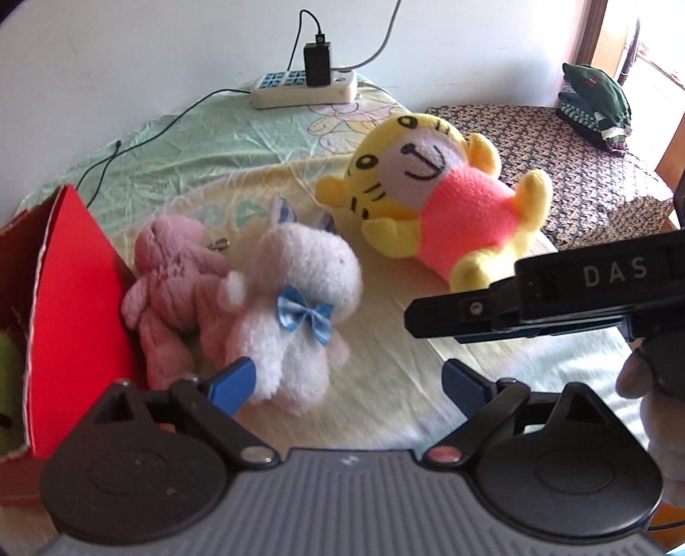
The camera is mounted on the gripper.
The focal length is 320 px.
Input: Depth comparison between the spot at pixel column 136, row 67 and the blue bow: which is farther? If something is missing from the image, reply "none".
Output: The spot at pixel column 136, row 67
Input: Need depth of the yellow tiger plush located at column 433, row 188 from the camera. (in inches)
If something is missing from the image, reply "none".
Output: ~8.9 inches
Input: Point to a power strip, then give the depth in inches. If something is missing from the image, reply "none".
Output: column 304, row 88, 16.1 inches
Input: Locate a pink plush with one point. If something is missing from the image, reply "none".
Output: column 171, row 274
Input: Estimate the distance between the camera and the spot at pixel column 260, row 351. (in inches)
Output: ~6.6 inches
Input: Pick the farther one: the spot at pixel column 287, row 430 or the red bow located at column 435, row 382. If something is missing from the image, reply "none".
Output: none
